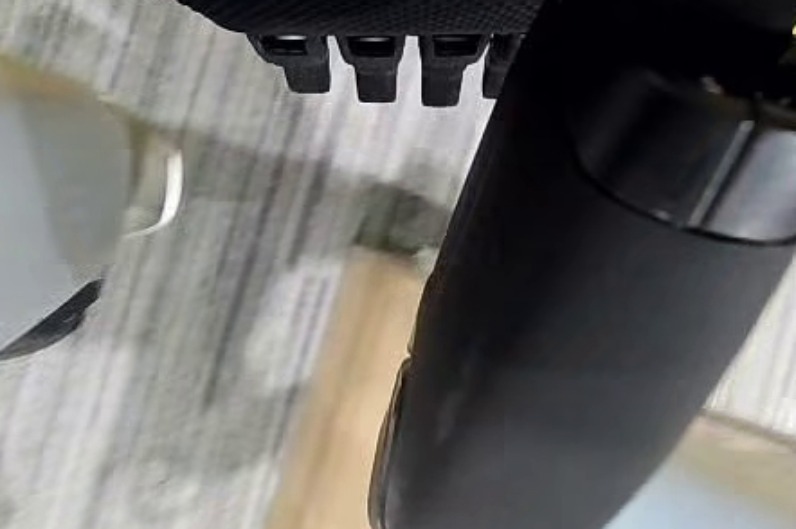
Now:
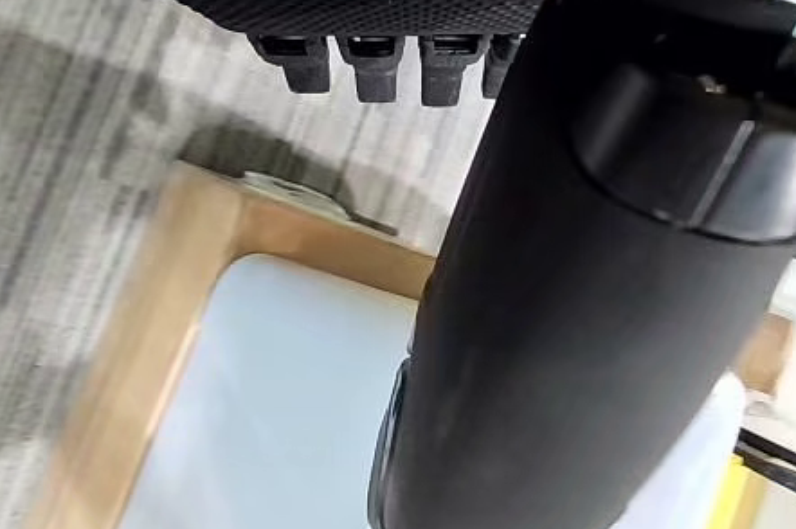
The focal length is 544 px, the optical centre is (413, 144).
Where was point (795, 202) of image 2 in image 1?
on the gripper
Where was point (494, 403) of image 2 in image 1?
on the gripper
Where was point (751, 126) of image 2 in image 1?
on the gripper
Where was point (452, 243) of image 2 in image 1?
on the gripper
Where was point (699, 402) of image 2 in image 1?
on the gripper
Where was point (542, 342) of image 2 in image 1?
on the gripper
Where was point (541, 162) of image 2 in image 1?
on the gripper
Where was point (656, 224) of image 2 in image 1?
on the gripper
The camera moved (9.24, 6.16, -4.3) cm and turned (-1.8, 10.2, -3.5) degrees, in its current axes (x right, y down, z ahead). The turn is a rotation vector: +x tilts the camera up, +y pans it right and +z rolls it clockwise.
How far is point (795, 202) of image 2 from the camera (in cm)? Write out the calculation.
In image 1: it moves with the camera, so can't triangulate
Estimated depth ≈ 5.9 cm
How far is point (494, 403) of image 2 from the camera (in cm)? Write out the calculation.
In image 1: it moves with the camera, so can't triangulate
Estimated depth ≈ 7.5 cm
